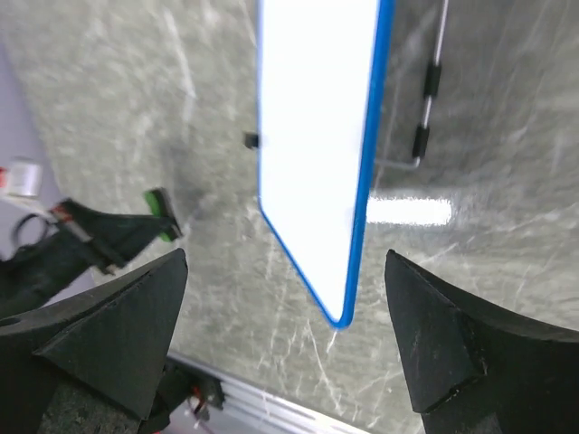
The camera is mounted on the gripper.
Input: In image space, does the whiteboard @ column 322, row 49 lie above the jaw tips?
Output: Yes.
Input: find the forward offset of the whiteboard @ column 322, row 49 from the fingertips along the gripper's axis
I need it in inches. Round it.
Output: 4in.
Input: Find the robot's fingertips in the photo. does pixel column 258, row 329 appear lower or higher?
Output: Pixel column 258, row 329 is lower in the photo.
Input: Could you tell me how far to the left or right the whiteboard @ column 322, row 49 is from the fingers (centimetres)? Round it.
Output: Looks like 2cm to the right.
